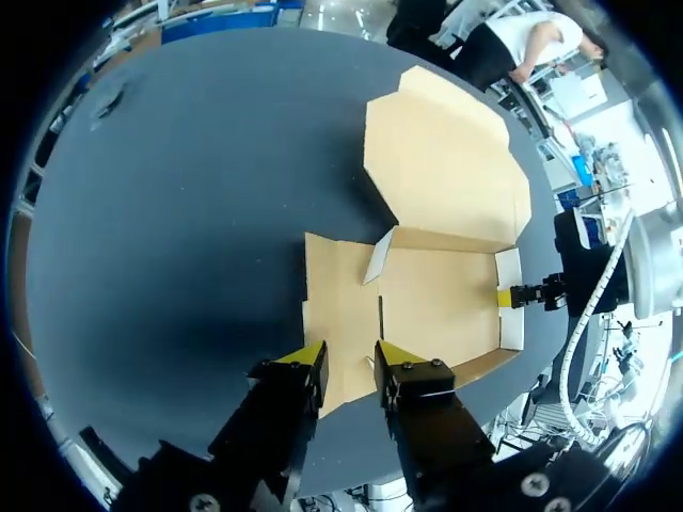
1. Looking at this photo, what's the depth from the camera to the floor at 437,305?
0.225 metres
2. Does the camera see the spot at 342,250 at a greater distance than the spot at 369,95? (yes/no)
No
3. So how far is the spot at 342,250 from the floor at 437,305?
0.118 metres
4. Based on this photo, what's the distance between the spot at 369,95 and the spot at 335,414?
0.374 metres
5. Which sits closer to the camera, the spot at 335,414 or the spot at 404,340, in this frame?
The spot at 335,414
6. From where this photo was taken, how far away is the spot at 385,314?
0.203 metres
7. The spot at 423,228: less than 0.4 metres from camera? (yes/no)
Yes
